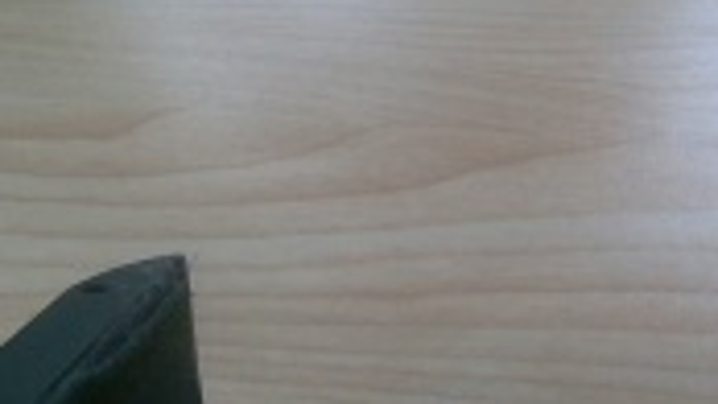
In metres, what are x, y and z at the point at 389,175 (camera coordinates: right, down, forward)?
(0.007, -0.006, 0.199)

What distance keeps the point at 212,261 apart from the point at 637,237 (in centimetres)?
8.6

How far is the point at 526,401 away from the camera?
0.15 m

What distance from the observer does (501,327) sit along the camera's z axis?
16.1cm

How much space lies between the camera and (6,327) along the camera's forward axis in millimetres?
182

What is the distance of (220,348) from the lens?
16.9cm

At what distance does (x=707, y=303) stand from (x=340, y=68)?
4.59 inches

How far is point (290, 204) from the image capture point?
0.20 meters

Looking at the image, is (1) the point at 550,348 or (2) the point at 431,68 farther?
(2) the point at 431,68

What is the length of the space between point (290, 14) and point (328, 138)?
62mm

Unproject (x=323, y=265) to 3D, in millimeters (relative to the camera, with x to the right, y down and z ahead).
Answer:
(-6, 13, 181)

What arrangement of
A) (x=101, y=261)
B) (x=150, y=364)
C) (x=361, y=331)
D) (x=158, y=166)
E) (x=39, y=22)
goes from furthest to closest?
(x=39, y=22) > (x=158, y=166) > (x=101, y=261) > (x=361, y=331) > (x=150, y=364)

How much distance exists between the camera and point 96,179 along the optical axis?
0.21 m

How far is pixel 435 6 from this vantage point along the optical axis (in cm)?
25.4

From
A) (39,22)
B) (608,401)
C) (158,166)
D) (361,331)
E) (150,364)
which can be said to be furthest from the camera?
(39,22)

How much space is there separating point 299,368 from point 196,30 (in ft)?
0.43

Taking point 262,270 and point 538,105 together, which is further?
point 538,105

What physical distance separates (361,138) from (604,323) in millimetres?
78

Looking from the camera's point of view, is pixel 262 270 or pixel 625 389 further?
pixel 262 270

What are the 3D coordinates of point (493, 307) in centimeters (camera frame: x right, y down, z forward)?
(2.5, 2.0, 16.5)

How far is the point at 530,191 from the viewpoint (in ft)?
0.62

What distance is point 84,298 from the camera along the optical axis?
0.09 m

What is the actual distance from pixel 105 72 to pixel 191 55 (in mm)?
23
